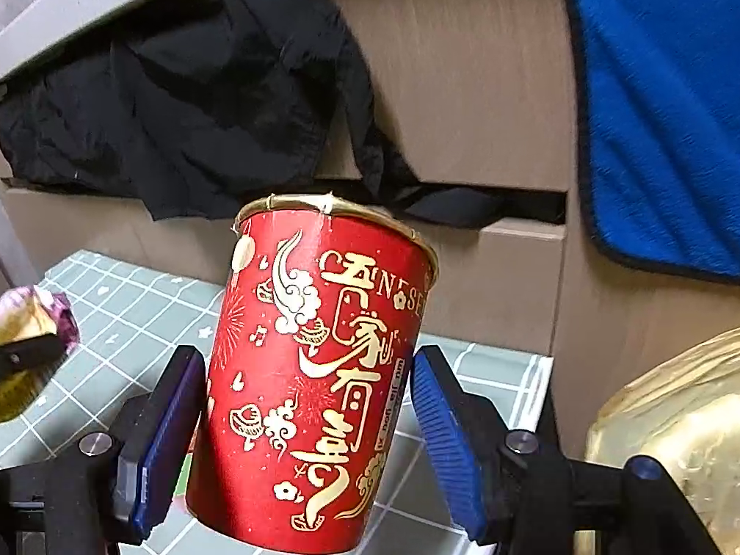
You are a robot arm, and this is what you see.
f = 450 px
**Question:** Planning a pinch grasp: is the red paper cup narrower than the 2.5 inches finger gap? True or false?
**Answer:** true

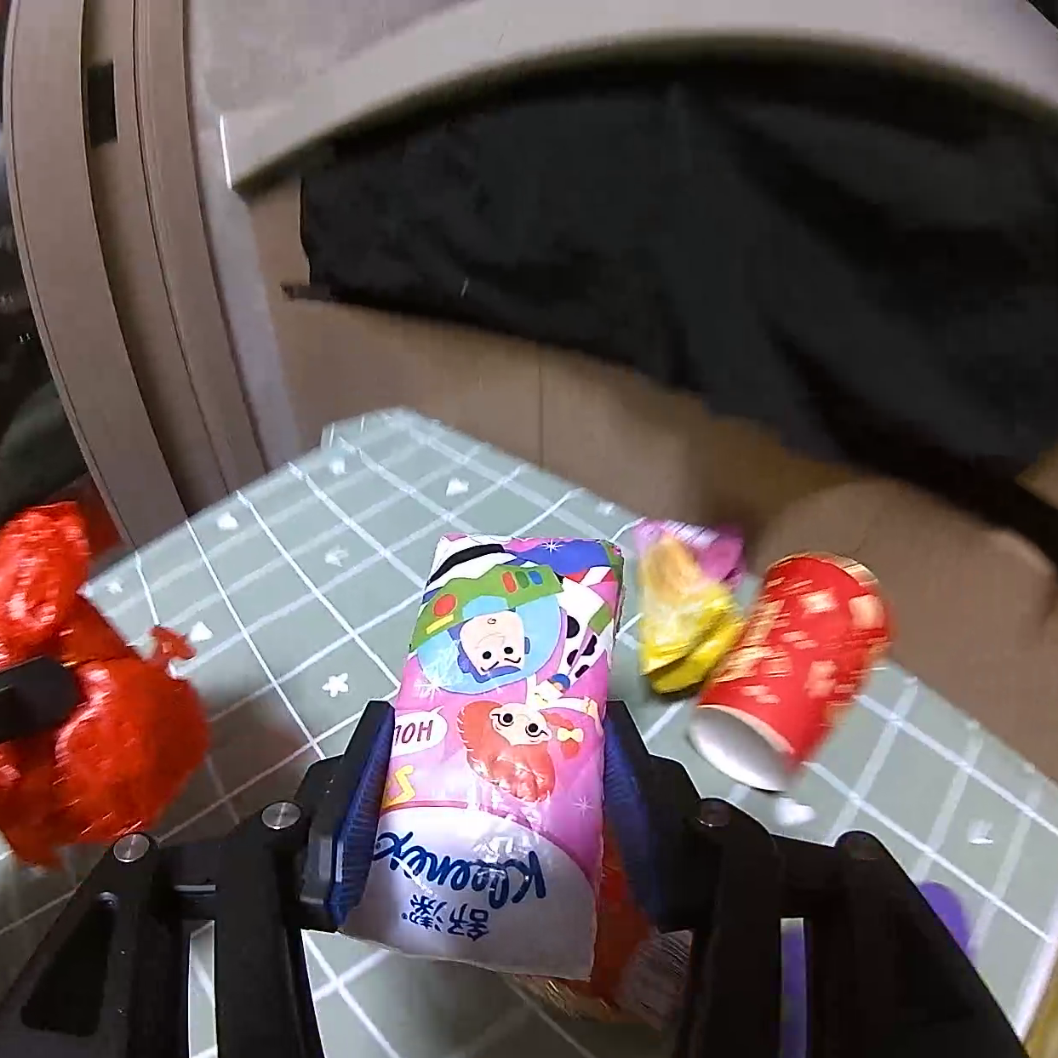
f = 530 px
**Question:** Planning a pinch grasp: is the pink cartoon-printed tissue pack narrower than the 1 inch finger gap? True or false?
**Answer:** false

